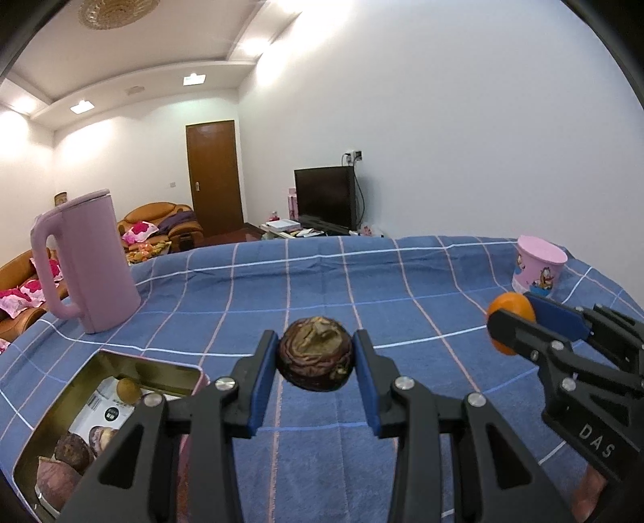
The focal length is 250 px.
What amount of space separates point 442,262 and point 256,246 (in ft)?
1.033

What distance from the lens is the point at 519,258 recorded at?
0.986 ft

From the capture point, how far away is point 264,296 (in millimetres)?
356

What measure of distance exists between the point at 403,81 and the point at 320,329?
153.1 centimetres

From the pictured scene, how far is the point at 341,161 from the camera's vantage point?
5.345 feet

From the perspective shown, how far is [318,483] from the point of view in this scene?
0.390 ft

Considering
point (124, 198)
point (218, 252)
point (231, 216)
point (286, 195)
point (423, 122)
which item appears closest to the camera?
point (218, 252)

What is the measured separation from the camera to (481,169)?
0.859 meters

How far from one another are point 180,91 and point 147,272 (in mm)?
4479

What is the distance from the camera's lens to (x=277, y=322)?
0.306m

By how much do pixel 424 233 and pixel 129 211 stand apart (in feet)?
13.728

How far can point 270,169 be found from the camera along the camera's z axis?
9.705ft

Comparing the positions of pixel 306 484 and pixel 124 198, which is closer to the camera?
pixel 306 484

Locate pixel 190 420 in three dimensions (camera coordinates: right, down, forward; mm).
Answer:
(-41, 48, 63)

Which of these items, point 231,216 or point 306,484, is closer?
point 306,484

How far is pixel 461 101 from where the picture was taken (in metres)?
0.795

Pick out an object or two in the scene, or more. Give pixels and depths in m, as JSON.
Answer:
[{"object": "open rectangular gold-lined metal tin", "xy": [120, 364], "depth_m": 0.181}, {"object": "wrinkly dark brown-purple round fruit", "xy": [315, 353], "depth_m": 0.103}]

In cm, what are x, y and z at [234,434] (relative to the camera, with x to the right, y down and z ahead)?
(-2.6, 5.3, 6.6)
